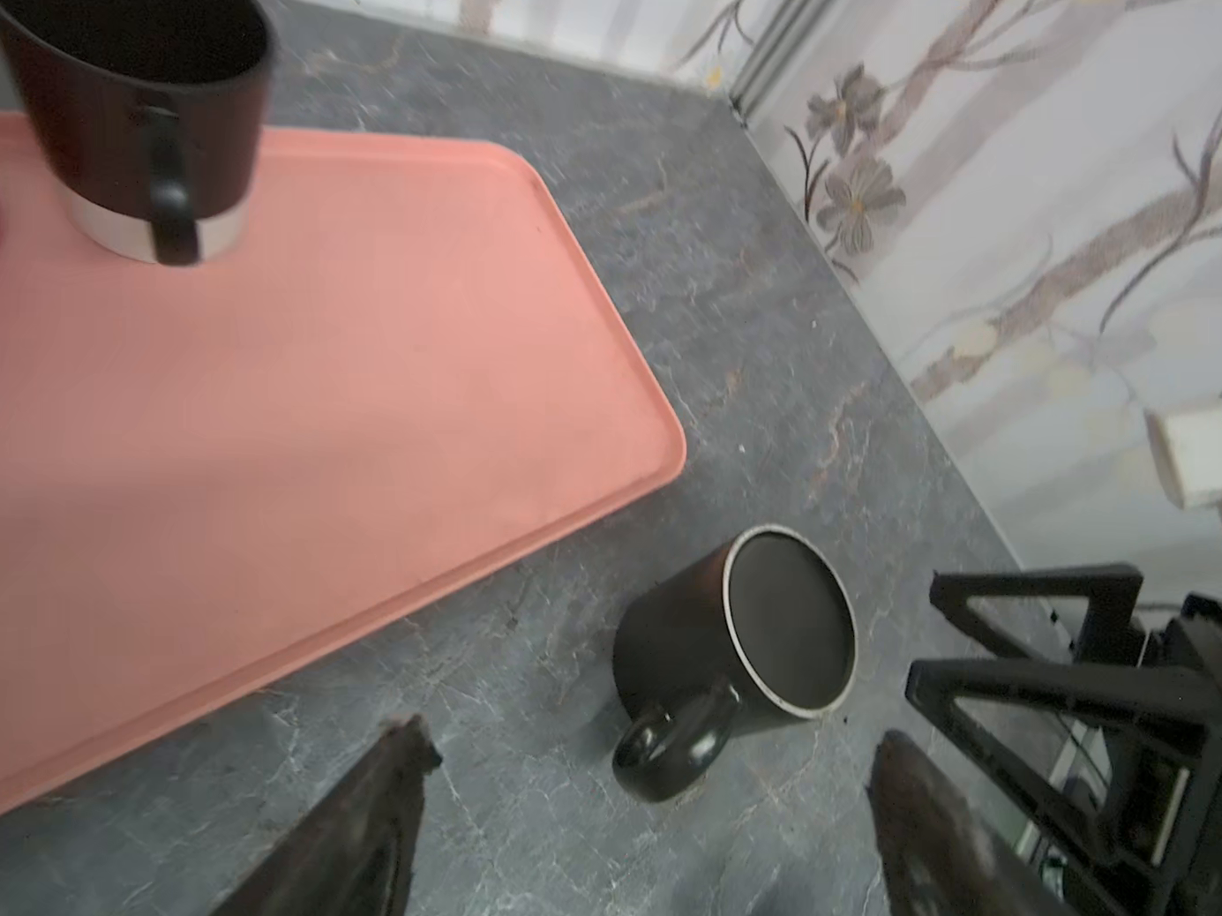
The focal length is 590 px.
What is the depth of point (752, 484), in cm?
43.2
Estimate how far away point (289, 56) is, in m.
0.39
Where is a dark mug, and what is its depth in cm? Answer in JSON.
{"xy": [738, 641], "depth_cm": 24.1}
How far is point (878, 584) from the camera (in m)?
0.45
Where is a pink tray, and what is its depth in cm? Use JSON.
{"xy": [132, 479], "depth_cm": 23.5}
